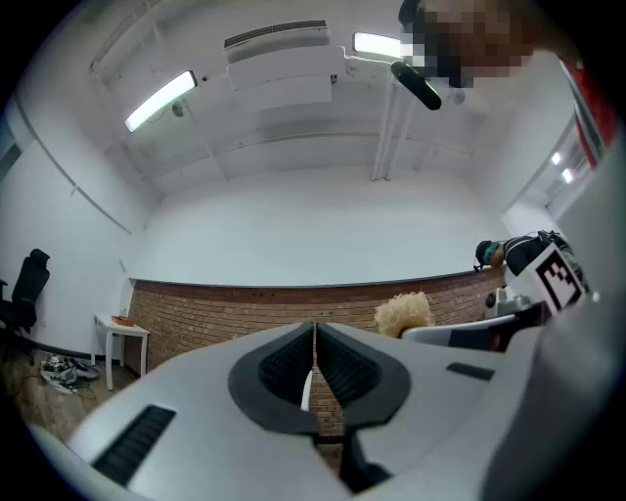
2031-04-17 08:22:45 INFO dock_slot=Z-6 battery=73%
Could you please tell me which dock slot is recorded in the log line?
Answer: Z-6
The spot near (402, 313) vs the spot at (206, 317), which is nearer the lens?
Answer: the spot near (402, 313)
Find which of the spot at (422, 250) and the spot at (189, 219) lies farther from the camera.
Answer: the spot at (189, 219)
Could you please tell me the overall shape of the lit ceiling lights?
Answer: Long and rectangular
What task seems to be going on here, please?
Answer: Unclear; possibly recording or testing a gripper
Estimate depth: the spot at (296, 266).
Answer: ~1.34 meters
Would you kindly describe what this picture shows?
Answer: A fisheye view from behind a pair of gripper jaws shows a room with white walls, a brick lower section, a small white table, a black chair and people partly visible on the right.
